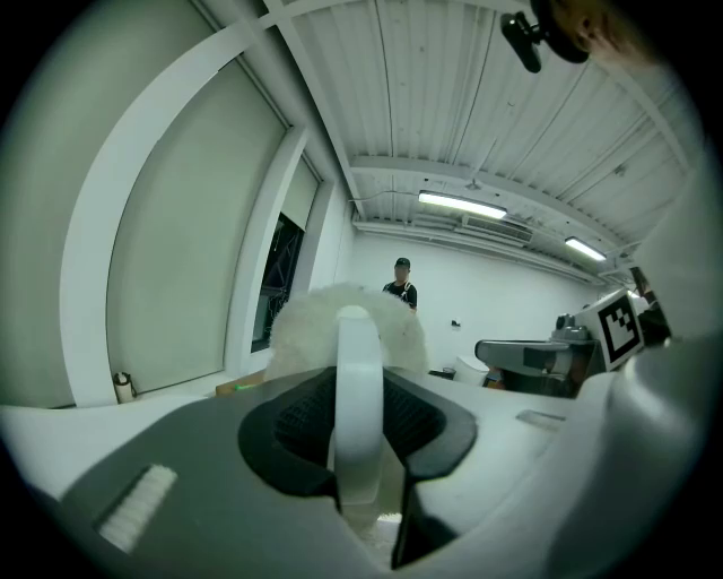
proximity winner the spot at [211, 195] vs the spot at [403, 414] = the spot at [403, 414]
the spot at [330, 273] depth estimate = 96.8in
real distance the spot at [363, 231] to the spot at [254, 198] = 97.9in
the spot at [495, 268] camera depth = 113.5in
